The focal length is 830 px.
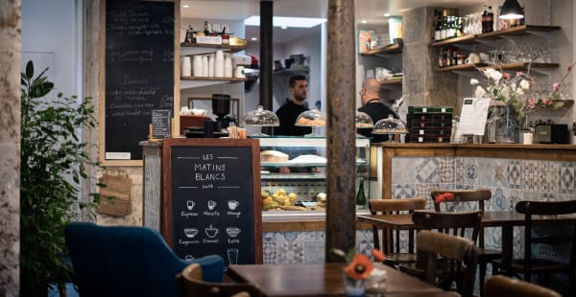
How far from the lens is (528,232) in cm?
539

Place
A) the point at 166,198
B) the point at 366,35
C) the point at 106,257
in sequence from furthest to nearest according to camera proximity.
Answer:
1. the point at 366,35
2. the point at 166,198
3. the point at 106,257

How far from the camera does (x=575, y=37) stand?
832cm

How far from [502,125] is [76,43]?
4.02m

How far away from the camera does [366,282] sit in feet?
9.51

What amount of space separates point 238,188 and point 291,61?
9767 millimetres

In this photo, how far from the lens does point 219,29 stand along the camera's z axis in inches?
390

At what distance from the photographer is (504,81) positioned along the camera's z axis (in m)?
8.42

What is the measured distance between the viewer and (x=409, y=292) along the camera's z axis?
3.22 meters

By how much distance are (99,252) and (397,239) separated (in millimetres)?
2395

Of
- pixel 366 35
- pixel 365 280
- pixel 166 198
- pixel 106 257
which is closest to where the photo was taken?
pixel 365 280

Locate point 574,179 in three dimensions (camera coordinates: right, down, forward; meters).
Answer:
(2.02, 0.22, 5.86)

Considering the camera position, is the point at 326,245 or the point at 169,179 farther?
the point at 169,179

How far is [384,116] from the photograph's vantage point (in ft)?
26.6

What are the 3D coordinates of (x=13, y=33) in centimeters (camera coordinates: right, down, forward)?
(-144, -61, 437)

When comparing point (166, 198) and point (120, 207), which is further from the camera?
point (120, 207)

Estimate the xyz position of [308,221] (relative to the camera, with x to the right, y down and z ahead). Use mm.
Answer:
(151, 538, 6086)

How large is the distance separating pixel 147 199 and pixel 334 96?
8.22 feet

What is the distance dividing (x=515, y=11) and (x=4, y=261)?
5.54 m

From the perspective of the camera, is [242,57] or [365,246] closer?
[365,246]

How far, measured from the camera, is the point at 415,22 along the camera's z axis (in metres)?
10.5

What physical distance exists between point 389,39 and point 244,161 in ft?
19.7

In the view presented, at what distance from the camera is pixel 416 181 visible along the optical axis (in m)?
6.81
